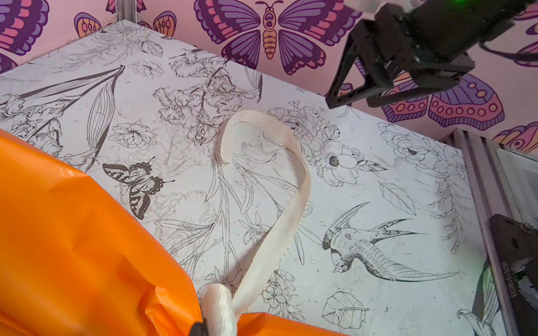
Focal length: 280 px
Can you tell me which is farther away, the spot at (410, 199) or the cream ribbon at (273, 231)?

the spot at (410, 199)

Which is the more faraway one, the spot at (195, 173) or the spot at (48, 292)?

the spot at (195, 173)

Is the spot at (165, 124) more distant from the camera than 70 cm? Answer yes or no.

no

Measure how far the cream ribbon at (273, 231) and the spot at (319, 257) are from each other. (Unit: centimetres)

5 cm

